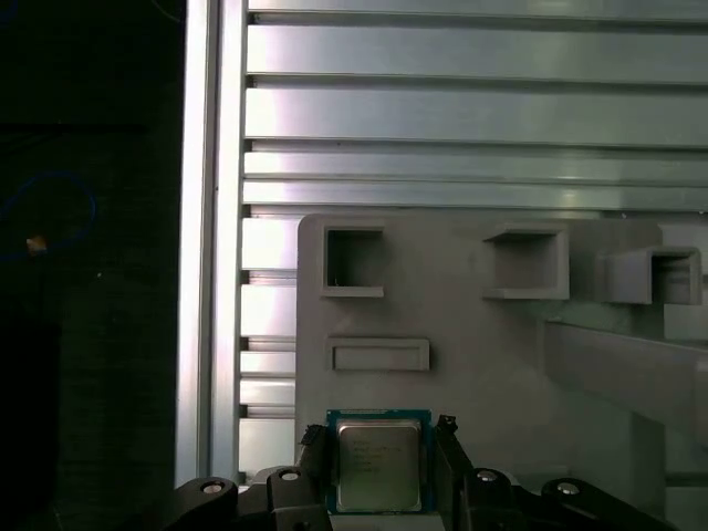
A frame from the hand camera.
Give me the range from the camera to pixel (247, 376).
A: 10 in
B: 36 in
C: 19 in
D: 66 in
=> A
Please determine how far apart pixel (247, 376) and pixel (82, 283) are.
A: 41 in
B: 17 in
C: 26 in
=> A
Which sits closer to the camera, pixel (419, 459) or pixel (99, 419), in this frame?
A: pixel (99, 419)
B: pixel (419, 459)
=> B
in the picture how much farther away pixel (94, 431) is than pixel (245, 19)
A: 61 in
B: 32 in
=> B
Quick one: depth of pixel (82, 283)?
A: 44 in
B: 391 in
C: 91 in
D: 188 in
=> A
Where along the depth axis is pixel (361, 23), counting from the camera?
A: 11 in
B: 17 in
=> A
